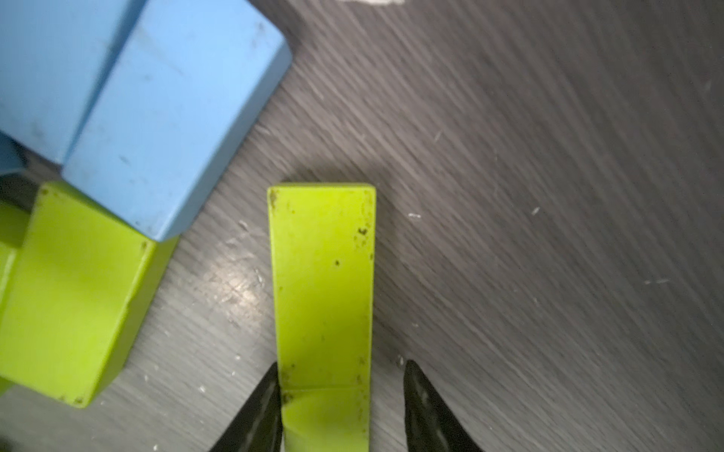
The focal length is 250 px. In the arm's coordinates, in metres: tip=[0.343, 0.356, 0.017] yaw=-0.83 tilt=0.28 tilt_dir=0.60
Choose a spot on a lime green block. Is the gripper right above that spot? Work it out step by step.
Lime green block: pixel (320, 215)
Spot straight below the gripper: (352, 372)
Gap right in the picture ≈ -0.010 m
Gap up in the picture ≈ 0.058 m
Picture right, in the arm's axes = (cos(yaw), sin(yaw)) = (cos(-0.83), sin(-0.83)) = (0.675, -0.738)
Picture up, in the arm's axes = (-sin(yaw), cos(yaw)) = (0.738, 0.675)
Move = gap right · picture right + gap up · picture up = -0.010 · (0.675, -0.738) + 0.058 · (0.738, 0.675) = (0.036, 0.047) m
Target = tip + move = (0.343, 0.356) + (0.036, 0.047) = (0.379, 0.403) m
Length of the move = √(0.036² + 0.047²) = 0.059 m
Lined up (within 0.02 m)? 0.059 ≥ 0.02, so no
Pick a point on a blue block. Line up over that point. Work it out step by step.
Blue block: pixel (204, 58)
Spot straight below the gripper: (352, 372)
Gap right in the picture ≈ -0.037 m
Gap up in the picture ≈ 0.092 m
Picture right, in the arm's axes = (cos(yaw), sin(yaw)) = (cos(-0.83), sin(-0.83)) = (0.675, -0.738)
Picture up, in the arm's axes = (-sin(yaw), cos(yaw)) = (0.738, 0.675)
Move = gap right · picture right + gap up · picture up = -0.037 · (0.675, -0.738) + 0.092 · (0.738, 0.675) = (0.043, 0.089) m
Target = tip + move = (0.343, 0.356) + (0.043, 0.089) = (0.386, 0.445) m
Length of the move = √(0.043² + 0.089²) = 0.099 m
Lined up to begin with (within 0.02 m)? 0.099 ≥ 0.02, so no
